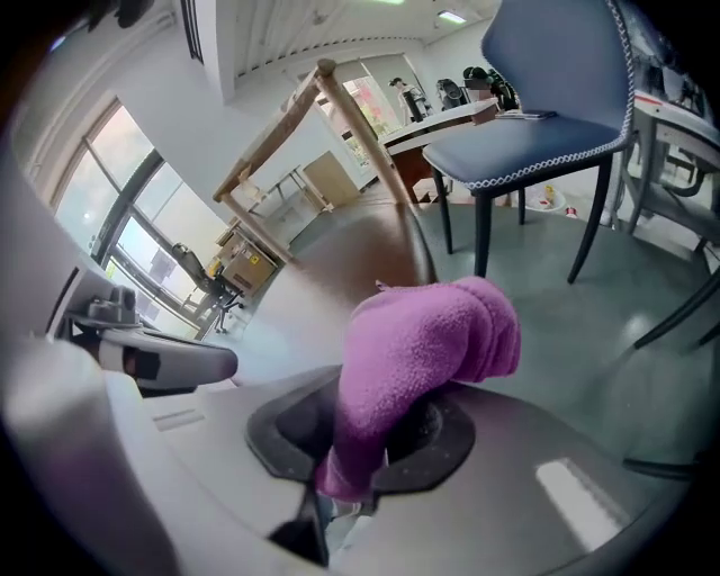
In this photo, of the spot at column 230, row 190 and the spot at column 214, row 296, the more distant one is the spot at column 214, row 296.
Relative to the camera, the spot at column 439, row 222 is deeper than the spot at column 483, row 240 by 566 mm.
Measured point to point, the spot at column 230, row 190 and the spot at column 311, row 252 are 258 mm apart.
